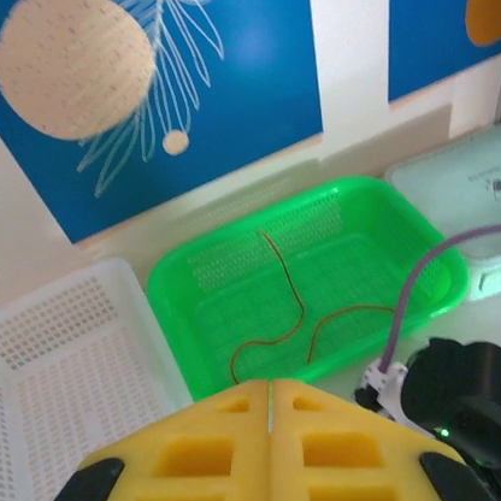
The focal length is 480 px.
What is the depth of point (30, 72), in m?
0.513
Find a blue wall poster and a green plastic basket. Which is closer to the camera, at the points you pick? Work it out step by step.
Blue wall poster: at (136, 70), depth ≈ 56.4 cm
Green plastic basket: at (351, 239), depth ≈ 74.8 cm
Comparison: 56.4 < 74.8
Closer: blue wall poster
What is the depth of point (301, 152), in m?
0.758
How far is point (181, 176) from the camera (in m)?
0.684
